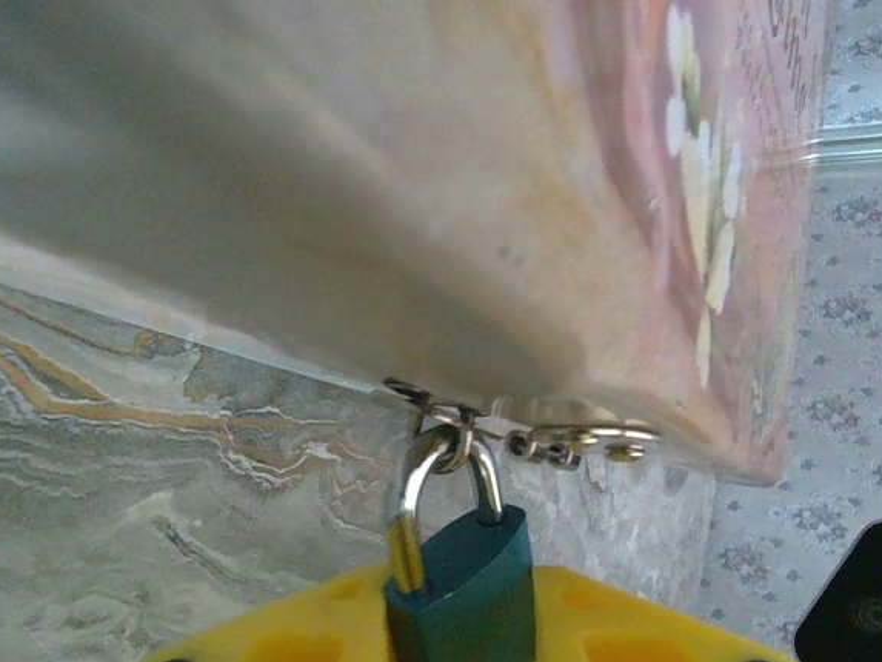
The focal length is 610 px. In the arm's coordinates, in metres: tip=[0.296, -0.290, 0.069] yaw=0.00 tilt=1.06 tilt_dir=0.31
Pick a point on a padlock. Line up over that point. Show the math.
Padlock: at (462, 608)
Where the gripper would land: (238, 523)
Error right in the image: about -0.014 m, after correcting for the viewing angle (in raw pixels, the point is right of the landing spot)
Error up in the image: about 0.008 m, after correcting for the viewing angle (in raw pixels, the point is below the landing spot)
Image right, in the arm's axes = (cos(yaw), sin(yaw)) = (cos(0.00), sin(0.00)) = (1.000, 0.000)
Image up, in the arm's axes = (-sin(yaw), cos(yaw)) = (0.000, 1.000)
Move = error right * image right + error up * image up = -0.014 * (1.000, 0.000) + 0.008 * (0.000, 1.000) = (-0.014, 0.008) m
Target = tip + move = (0.296, -0.290) + (-0.014, 0.008) = (0.282, -0.282) m
Length of the move = sqrt((-0.014)^2 + 0.008^2) = 0.016 m
Lined up before moving (within 0.02 m)? 0.016 < 0.02, so yes
